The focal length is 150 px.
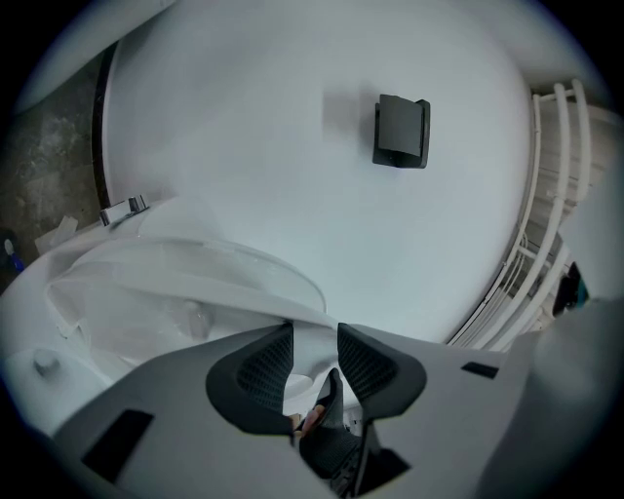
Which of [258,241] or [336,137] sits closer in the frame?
[336,137]

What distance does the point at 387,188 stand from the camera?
1.349 ft

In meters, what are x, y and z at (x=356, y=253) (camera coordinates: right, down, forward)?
(0.143, 0.009, 0.506)

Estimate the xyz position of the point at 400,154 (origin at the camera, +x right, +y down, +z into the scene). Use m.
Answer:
(0.233, -0.268, 0.330)

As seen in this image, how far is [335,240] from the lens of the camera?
469 mm

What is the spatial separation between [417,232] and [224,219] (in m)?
0.67

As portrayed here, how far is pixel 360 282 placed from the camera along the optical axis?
0.57 m

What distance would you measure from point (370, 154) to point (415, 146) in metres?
0.13

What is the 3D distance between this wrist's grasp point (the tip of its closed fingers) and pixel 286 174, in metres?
0.36

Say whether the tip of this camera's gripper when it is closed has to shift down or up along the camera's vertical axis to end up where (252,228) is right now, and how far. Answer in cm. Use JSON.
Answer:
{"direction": "up", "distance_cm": 12.0}

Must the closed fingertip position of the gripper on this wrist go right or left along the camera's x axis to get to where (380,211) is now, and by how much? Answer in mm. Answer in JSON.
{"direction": "right", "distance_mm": 202}

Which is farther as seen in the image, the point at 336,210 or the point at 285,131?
the point at 336,210

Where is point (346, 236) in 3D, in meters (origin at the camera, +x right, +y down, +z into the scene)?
(0.100, -0.048, 0.468)

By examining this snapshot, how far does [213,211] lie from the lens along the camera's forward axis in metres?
0.36

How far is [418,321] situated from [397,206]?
88.4 centimetres

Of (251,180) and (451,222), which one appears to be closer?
(251,180)

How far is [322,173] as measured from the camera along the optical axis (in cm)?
36.9

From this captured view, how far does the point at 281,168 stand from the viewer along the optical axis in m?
0.35

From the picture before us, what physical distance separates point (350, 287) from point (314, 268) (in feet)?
0.61

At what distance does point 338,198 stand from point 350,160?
11.2cm

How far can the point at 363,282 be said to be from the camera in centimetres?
57.7

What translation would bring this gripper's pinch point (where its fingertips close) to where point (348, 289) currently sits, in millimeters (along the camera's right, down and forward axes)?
(126, 105, 474)

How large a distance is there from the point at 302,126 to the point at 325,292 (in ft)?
1.82

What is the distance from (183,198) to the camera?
0.33 m

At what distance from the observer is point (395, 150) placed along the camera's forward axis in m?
0.28
